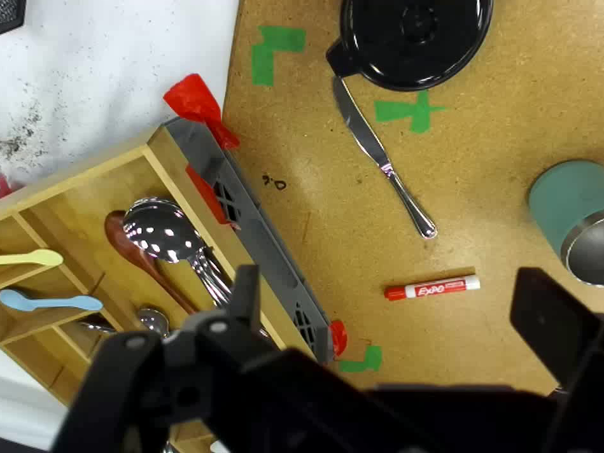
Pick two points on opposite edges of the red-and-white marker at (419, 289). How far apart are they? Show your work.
Real span ≈ 12.6 cm
Edge pixels: (384, 294), (479, 281)
Apparent span = √((479 - 384)² + (294 - 281)²) = 96 px
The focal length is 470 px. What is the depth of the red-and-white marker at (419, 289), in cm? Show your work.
Depth = focal length × real span / apparent span = 470 × 12.6 / 96 = 61.7 cm
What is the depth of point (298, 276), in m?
0.647
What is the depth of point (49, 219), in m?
0.468
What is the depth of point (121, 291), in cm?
51.8
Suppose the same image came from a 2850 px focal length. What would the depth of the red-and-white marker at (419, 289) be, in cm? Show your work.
Depth = focal length × real span / apparent span = 2850 × 12.6 / 96 = 374.1 cm
